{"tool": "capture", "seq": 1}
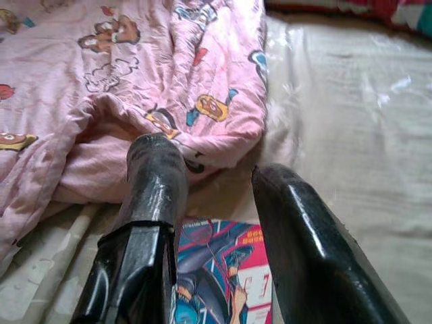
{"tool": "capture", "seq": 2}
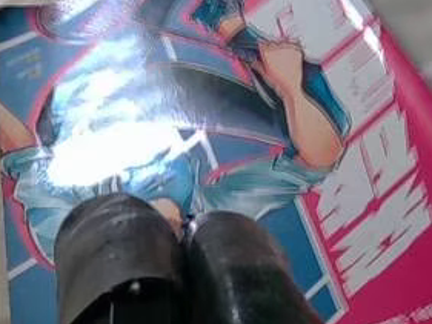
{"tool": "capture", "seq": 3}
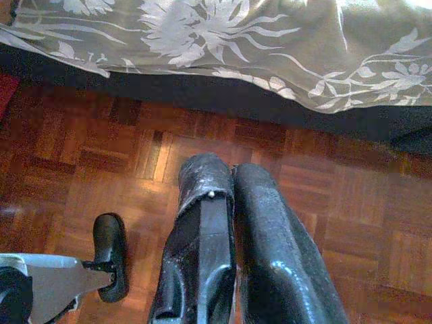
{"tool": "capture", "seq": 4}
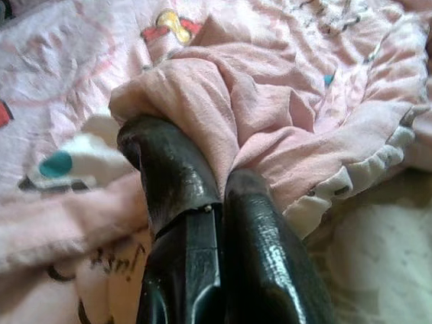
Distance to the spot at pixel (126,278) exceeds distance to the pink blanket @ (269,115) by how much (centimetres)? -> Roughly 7.7 centimeters farther from the camera.
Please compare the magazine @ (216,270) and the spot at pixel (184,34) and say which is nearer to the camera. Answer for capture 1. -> The magazine @ (216,270) is nearer.
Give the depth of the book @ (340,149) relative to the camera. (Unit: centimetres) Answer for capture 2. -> Maybe 18.3 centimeters.
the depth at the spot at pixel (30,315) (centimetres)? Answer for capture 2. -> Roughly 18.2 centimeters.
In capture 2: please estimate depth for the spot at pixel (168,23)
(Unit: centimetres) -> The camera is 24.2 centimeters from the spot at pixel (168,23).
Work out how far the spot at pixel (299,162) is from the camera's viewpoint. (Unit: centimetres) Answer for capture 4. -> That's 11.7 centimeters.
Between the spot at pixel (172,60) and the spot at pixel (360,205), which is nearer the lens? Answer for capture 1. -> Going with the spot at pixel (360,205).
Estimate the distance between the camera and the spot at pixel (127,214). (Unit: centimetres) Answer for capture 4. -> Approximately 21.4 centimeters.
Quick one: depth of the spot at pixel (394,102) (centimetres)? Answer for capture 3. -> Maybe 42.1 centimeters.
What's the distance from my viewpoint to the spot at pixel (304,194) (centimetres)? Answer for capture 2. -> I'd say 17.8 centimeters.
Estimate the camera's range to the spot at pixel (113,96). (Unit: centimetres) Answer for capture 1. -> Looks like 41.0 centimeters.
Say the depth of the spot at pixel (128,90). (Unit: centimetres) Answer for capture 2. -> Estimated at 22.6 centimeters.
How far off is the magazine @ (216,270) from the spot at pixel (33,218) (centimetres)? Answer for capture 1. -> Just about 24.2 centimeters.
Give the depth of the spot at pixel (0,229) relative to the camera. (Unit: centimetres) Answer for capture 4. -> 21.0 centimeters or so.
